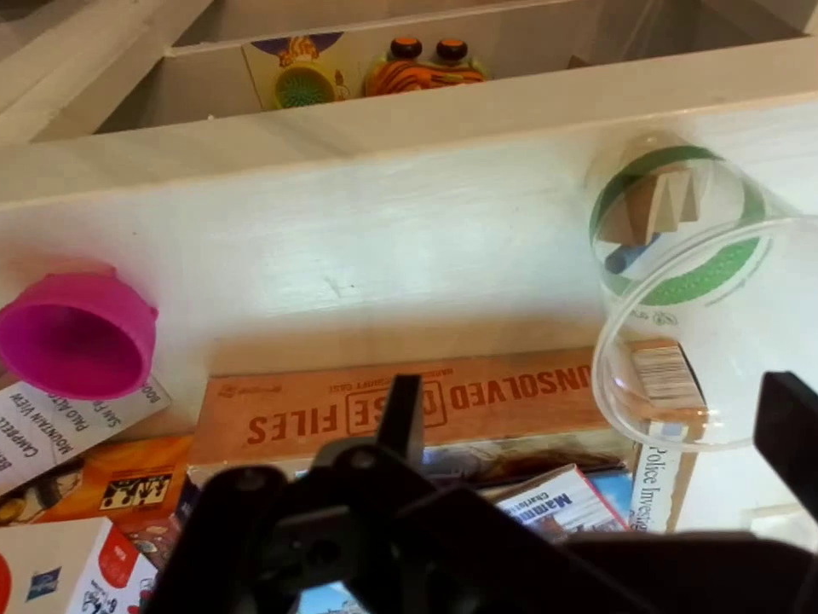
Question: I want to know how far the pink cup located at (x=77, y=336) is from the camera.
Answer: It's roughly 0.286 meters from the lens.

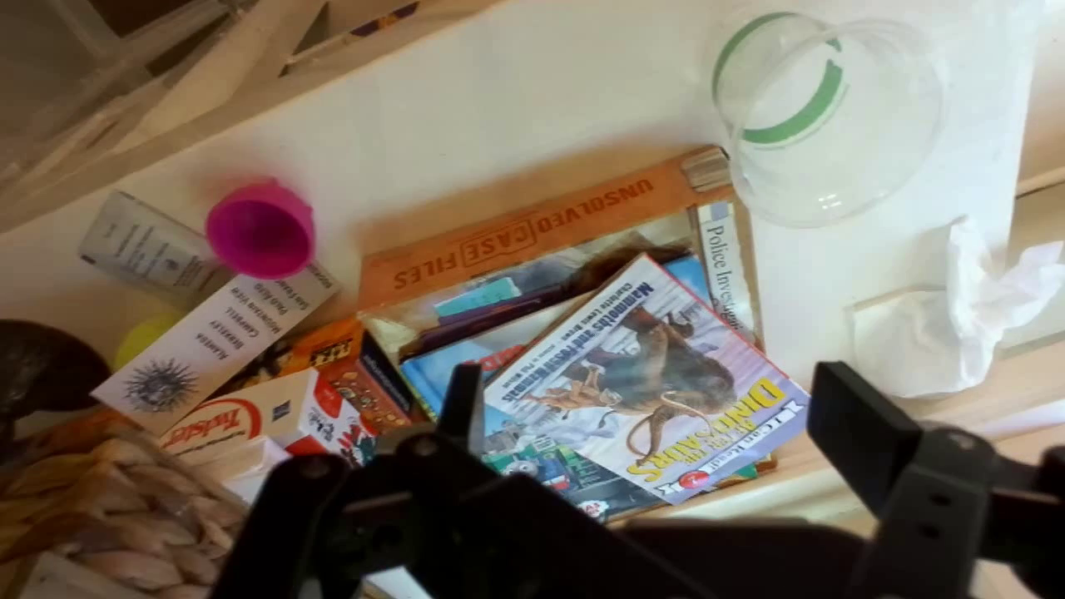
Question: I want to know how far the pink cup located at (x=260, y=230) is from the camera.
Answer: It's roughly 0.384 meters from the lens.

